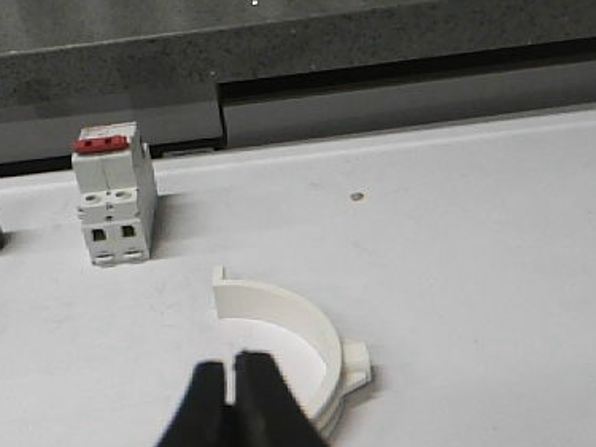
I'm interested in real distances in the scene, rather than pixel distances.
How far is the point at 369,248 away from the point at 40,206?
0.773 feet

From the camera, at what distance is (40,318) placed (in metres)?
0.424

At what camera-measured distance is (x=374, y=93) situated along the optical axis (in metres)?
0.574

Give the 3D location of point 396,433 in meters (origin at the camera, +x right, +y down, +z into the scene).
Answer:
(0.041, 0.088, 0.337)

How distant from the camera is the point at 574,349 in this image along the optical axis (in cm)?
37.2

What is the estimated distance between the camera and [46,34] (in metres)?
0.549

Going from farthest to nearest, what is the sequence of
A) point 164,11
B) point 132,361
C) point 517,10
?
point 164,11 → point 517,10 → point 132,361

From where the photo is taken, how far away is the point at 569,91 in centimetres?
58.6

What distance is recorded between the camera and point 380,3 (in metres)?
0.529

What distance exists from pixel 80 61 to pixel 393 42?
8.42 inches

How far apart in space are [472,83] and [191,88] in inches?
7.98

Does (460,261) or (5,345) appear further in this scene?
(460,261)

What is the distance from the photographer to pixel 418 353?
377 mm

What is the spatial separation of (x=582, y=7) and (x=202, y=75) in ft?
0.837

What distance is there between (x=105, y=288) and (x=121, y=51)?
175 millimetres

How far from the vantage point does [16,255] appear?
481 mm

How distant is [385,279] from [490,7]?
0.704 ft

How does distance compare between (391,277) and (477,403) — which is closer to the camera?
(477,403)

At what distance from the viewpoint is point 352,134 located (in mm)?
585

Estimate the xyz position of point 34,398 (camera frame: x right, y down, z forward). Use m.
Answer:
(-0.127, 0.084, 0.370)

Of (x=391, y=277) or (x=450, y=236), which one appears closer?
(x=391, y=277)

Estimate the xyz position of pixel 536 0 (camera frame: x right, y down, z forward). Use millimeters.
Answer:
(155, -146, 529)

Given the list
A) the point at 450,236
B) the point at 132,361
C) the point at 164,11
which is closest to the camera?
the point at 132,361
